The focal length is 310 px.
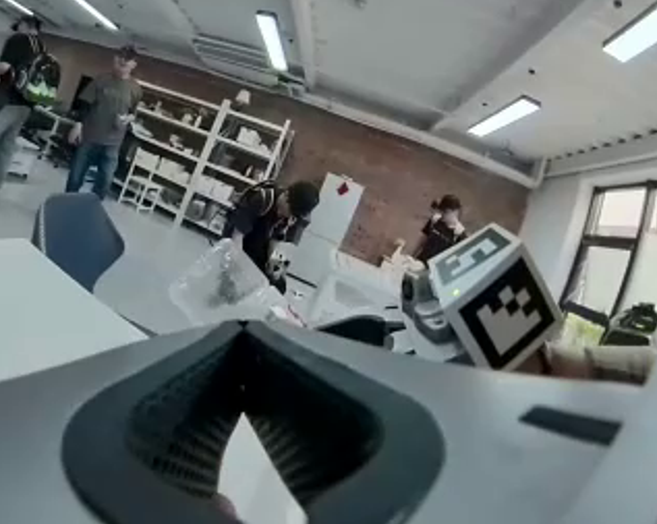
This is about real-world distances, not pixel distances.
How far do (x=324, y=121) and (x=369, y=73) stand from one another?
0.947 m

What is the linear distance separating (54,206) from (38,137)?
5015 millimetres

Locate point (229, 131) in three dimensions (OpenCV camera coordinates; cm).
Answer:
(-133.0, -178.2, 389.0)

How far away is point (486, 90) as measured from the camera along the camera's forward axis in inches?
106.79

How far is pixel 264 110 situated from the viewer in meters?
4.005

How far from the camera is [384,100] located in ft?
13.113

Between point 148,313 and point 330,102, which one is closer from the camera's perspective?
point 148,313

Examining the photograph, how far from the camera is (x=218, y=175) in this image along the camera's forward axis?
3.963 meters

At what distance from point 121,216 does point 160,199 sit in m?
0.856

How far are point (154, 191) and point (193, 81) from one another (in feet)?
5.890

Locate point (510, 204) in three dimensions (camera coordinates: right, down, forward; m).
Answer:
(2.681, -0.699, 4.504)

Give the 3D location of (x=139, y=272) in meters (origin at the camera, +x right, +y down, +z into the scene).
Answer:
(-1.453, 0.153, 2.212)

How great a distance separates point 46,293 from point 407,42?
334.3 centimetres

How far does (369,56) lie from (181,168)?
287.9 centimetres

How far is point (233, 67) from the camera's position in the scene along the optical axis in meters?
3.699

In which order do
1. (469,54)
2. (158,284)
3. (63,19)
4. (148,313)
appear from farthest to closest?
(63,19) → (469,54) → (158,284) → (148,313)

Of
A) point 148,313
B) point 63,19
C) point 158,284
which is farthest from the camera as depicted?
point 63,19

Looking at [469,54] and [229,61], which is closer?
[469,54]

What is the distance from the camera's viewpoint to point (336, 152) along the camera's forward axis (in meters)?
4.202

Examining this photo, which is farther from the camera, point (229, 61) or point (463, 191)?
point (463, 191)

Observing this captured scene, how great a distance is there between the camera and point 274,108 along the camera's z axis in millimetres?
4020

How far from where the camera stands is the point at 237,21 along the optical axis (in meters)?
2.907

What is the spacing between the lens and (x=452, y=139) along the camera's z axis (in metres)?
4.205
